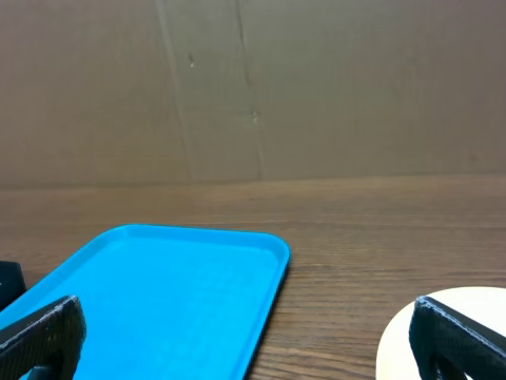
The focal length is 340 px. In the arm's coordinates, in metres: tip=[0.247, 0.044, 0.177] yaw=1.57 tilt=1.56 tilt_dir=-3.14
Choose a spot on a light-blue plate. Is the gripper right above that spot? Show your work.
Light-blue plate: pixel (175, 286)
Going straight down, the gripper lands: below the image
Offset right in the image ≈ -0.113 m
Offset up in the image ≈ 0.241 m
Image right, in the arm's axes = (cos(yaw), sin(yaw)) = (cos(1.57), sin(1.57)) = (0.001, 1.000)
Image up, in the arm's axes = (-sin(yaw), cos(yaw)) = (-1.000, 0.001)
Move = offset right × image right + offset up × image up = -0.113 × (0.001, 1.000) + 0.241 × (-1.000, 0.001) = (-0.241, -0.113) m
Goal = tip + move = (0.247, 0.044) + (-0.241, -0.113) = (0.006, -0.069) m
Length of the move = √((-0.241)² + (-0.113)²) = 0.266 m
Lined up (within 0.02 m)? 0.266 ≥ 0.02, so no
